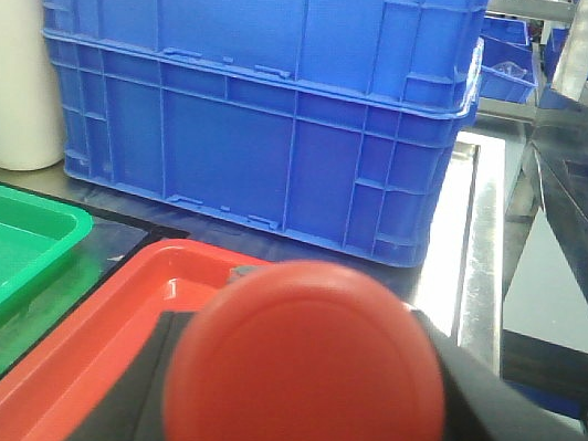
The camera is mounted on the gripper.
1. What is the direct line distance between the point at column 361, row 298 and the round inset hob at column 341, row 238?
round inset hob not found
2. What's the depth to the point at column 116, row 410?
8.4cm
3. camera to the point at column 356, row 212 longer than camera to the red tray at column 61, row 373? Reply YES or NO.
YES
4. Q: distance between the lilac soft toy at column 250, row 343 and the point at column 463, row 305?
no lilac soft toy visible
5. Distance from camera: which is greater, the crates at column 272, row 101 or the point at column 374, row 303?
the crates at column 272, row 101
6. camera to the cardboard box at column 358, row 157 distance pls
not in view
